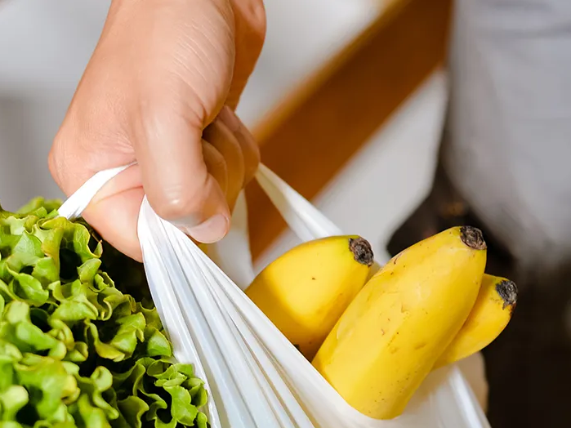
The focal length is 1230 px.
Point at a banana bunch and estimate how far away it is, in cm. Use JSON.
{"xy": [385, 311], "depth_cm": 56.2}
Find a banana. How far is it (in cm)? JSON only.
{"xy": [403, 322], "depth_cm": 55.9}
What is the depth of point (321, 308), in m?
0.601
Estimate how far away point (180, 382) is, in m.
0.540
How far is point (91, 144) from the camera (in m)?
0.634
